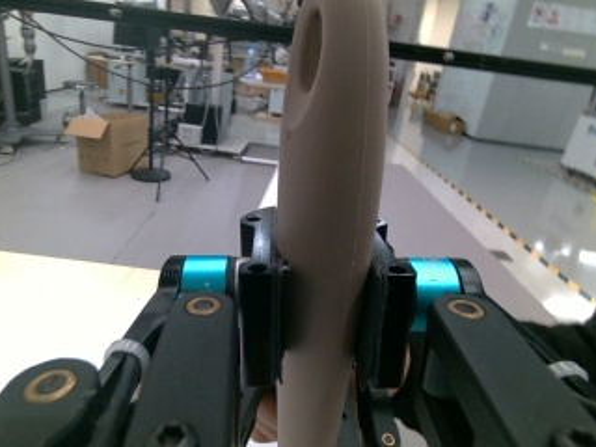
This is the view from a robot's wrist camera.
How much further from the lens than pixel (591, 155) is pixel (468, 118)?
A: 0.6 m
B: 1.0 m
Answer: B
Please tell me whether pixel (32, 47) or pixel (557, 295) is farther from the camera.
A: pixel (557, 295)
B: pixel (32, 47)
Answer: B
What distance is pixel (127, 92) from the camera at?
A: 1.4 m
B: 2.2 m
C: 5.6 m
D: 3.5 m
Answer: D
From where this photo was taken, how far away is pixel (176, 71)?
A: 2.2 m
B: 3.6 m
Answer: B
Is pixel (524, 352) less than 0.13 m away from where the picture was taken?
A: Yes
B: No
Answer: A
